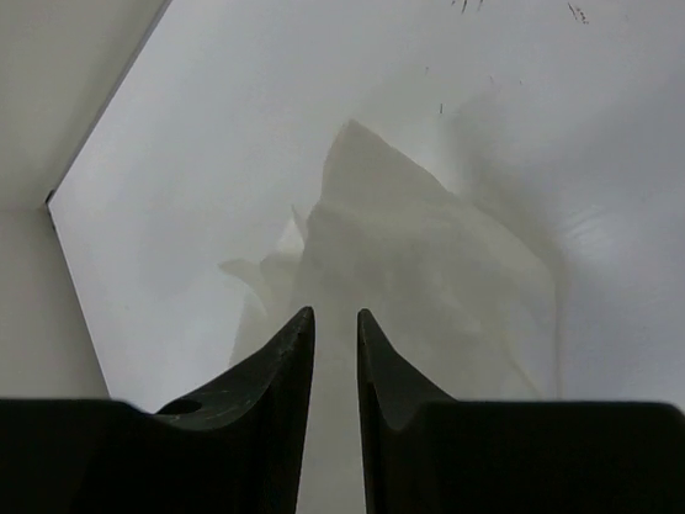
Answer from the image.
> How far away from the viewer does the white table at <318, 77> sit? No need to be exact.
around 484 millimeters
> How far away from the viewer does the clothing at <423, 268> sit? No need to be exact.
around 411 millimeters
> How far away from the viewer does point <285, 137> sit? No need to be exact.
around 519 millimeters
